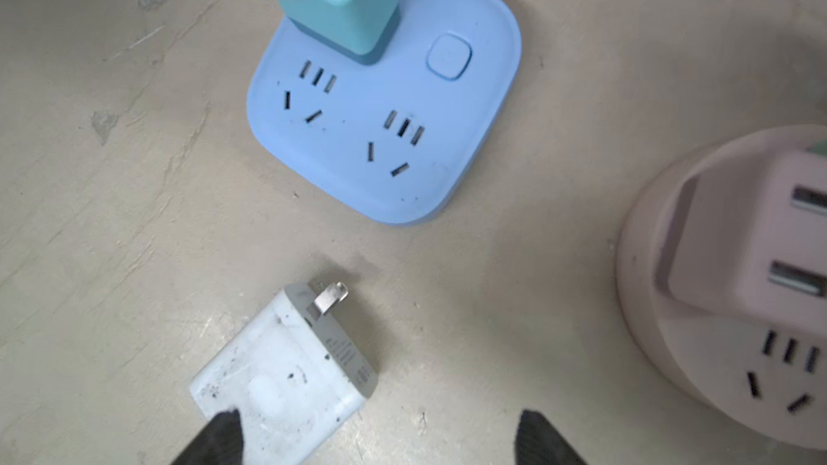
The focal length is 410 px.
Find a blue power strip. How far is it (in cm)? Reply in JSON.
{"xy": [378, 129], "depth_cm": 16.8}
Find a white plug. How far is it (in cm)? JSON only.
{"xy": [293, 374], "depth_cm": 16.4}
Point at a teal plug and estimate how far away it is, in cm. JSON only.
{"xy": [350, 15], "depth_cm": 13.5}
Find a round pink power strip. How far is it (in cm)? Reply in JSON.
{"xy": [802, 387], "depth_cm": 13.6}
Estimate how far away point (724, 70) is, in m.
0.176
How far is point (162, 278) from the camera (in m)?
0.211
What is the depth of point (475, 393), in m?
0.182
